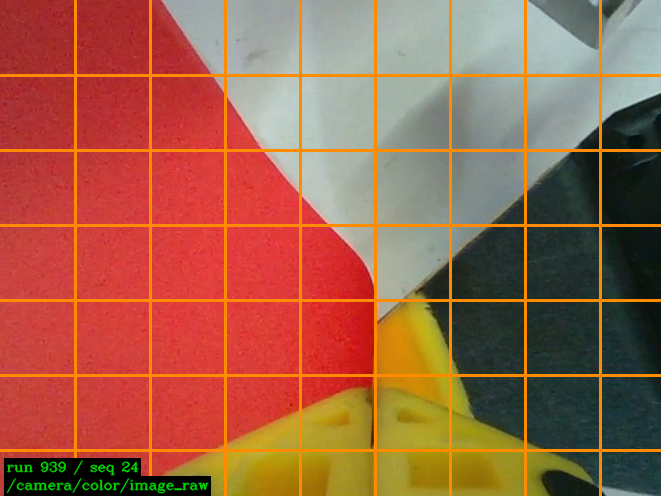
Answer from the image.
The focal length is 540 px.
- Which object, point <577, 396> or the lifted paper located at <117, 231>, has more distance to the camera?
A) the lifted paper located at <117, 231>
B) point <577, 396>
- A
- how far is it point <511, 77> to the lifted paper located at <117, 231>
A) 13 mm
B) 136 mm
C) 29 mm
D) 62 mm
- B
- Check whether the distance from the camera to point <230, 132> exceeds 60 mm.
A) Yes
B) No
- A
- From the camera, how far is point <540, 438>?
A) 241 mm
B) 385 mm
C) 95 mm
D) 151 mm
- C
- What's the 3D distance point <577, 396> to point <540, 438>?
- 11 mm
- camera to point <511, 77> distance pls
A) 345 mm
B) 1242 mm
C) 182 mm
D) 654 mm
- C
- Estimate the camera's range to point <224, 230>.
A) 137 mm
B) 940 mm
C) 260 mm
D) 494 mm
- A
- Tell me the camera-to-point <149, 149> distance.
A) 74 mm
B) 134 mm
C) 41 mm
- B
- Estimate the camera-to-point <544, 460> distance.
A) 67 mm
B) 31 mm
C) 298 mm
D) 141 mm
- A
